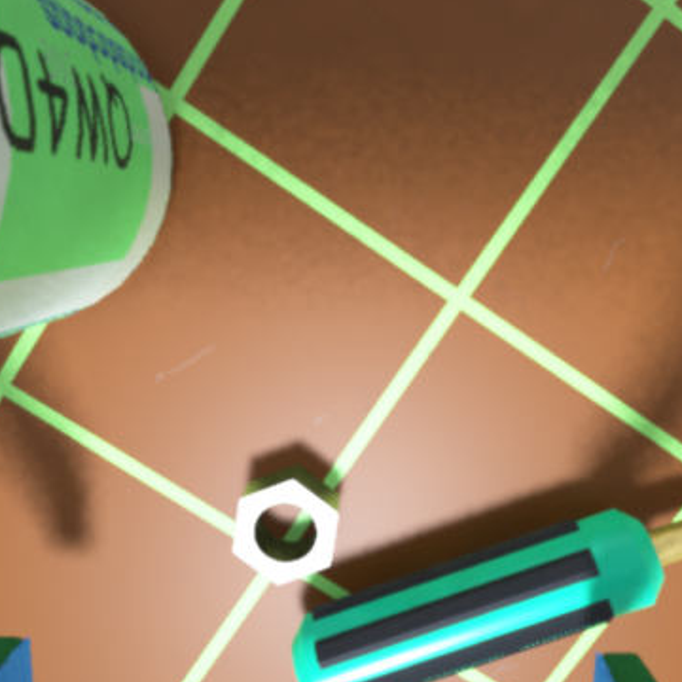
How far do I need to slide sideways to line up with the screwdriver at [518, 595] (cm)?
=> Right by 3.1 cm
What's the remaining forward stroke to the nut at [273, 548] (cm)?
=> 2.2 cm
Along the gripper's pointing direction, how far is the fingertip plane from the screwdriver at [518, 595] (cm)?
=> 1.0 cm
